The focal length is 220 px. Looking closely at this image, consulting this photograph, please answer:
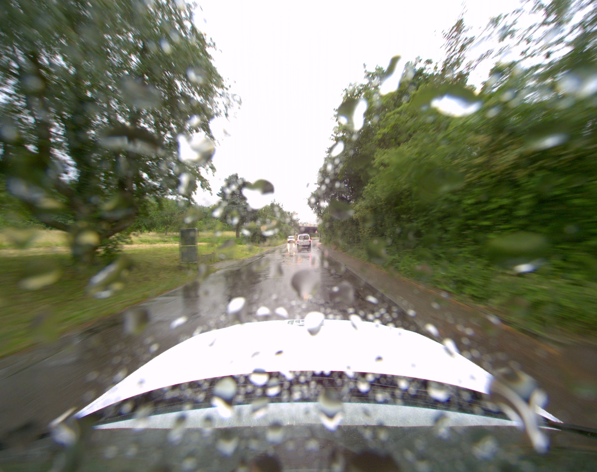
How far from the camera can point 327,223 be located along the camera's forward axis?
82.8 ft

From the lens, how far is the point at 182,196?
33.8 ft

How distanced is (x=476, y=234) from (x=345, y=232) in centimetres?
1321

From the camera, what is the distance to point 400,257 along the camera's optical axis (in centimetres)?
896

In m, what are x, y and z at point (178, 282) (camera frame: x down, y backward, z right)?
(1.74, -8.26, -4.58)

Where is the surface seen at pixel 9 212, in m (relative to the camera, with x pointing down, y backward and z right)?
(-0.92, -9.49, -12.45)

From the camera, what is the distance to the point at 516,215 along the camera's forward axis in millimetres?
3759

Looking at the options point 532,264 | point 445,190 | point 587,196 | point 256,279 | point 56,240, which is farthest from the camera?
point 56,240

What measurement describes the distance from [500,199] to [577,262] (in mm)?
1434

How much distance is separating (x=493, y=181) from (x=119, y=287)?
33.0 ft

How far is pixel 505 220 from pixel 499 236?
0.32 m

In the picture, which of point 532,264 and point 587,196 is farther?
point 532,264

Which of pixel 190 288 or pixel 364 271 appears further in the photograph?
pixel 190 288

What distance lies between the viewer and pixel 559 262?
3.60 m

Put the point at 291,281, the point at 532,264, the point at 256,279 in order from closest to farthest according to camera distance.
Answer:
1. the point at 532,264
2. the point at 291,281
3. the point at 256,279

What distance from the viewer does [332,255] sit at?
16542mm

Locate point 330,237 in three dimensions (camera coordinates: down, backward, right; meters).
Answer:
(0.35, -26.55, 3.28)

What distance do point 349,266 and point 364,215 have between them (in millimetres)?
3944

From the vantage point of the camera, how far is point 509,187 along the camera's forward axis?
414 cm

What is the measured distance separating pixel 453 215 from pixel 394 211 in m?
3.23

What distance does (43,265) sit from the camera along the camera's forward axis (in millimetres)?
7472

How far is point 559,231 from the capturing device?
11.7 feet
